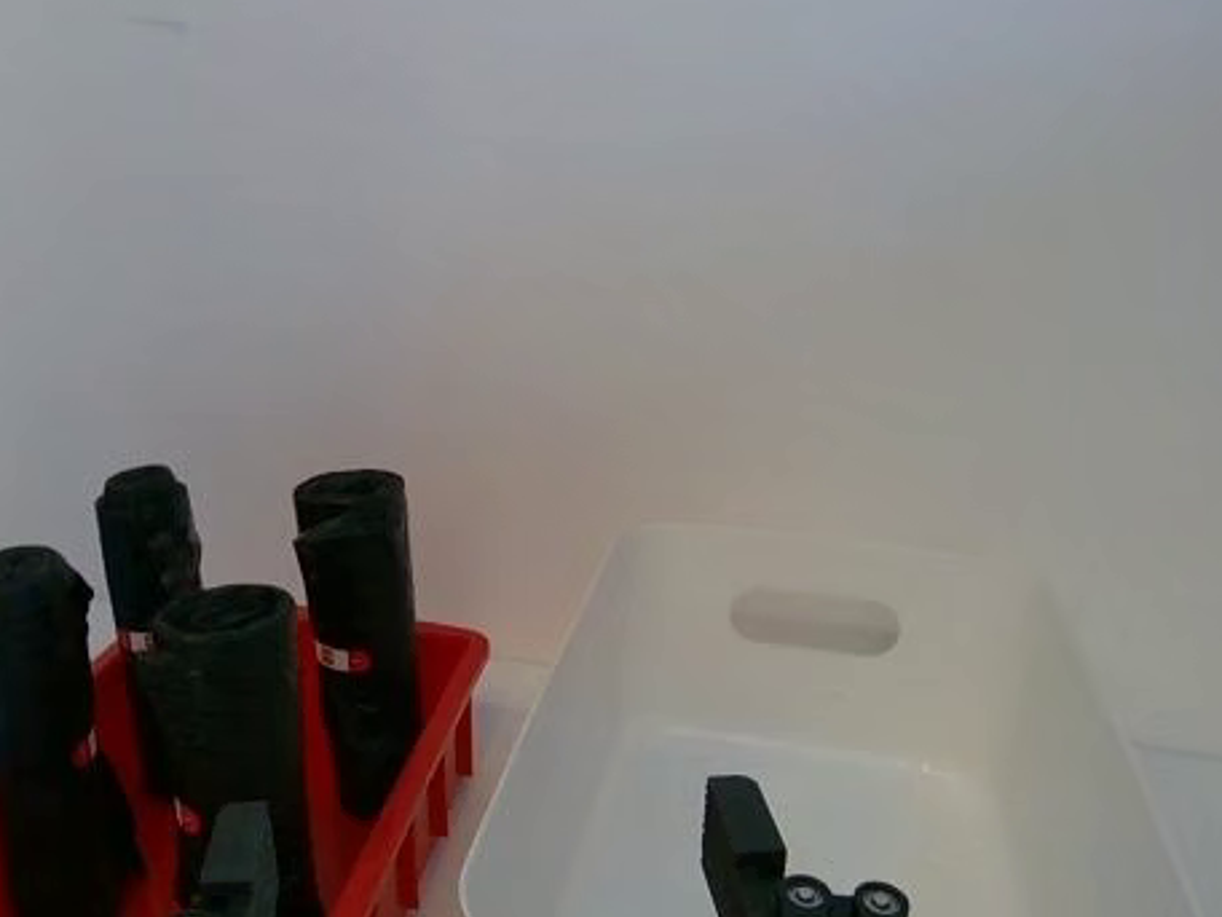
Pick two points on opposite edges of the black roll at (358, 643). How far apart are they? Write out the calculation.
True size ~ 4.1 cm
Opposite edges: (317, 647), (413, 639)
Size in pixels = sqrt((413 - 317)**2 + (647 - 639)**2) = 96 px
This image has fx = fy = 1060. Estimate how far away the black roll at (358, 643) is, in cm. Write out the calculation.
Depth = focal length * true size / size in pixels = 1060 * 4.1 / 96 = 45.3 cm
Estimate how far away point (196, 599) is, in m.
0.35
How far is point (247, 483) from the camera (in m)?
0.63
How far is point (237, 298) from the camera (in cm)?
58.7
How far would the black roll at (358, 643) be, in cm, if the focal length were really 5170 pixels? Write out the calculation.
Depth = focal length * true size / size in pixels = 5170 * 4.1 / 96 = 220.8 cm
